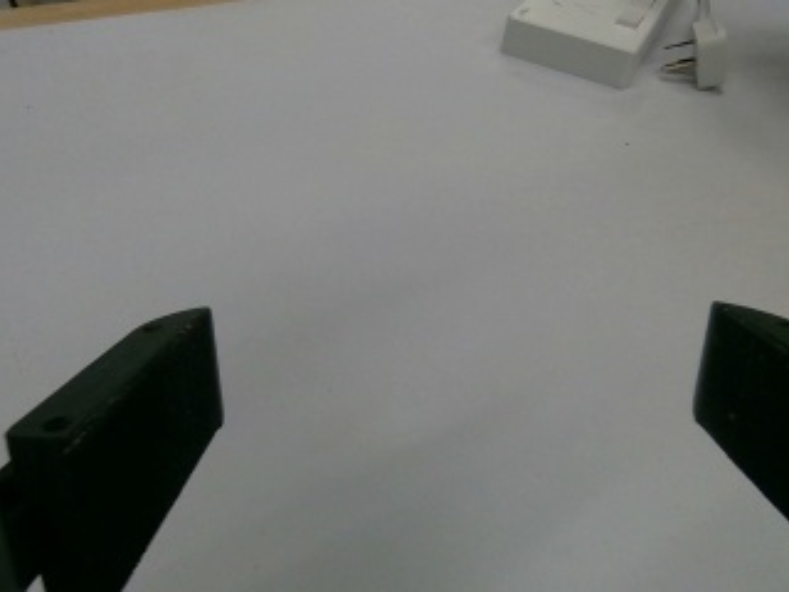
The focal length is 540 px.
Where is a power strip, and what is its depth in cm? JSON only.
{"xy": [585, 38], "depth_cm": 33.3}
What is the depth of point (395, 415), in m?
0.179
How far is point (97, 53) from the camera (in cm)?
32.8
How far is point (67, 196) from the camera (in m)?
0.240
